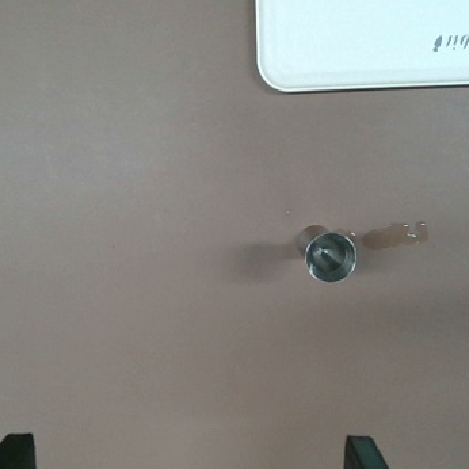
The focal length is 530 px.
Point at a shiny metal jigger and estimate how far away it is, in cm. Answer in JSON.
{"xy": [328, 250], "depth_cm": 50.0}
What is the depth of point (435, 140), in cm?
57.8
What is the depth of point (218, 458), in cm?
65.1
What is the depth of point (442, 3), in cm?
55.3
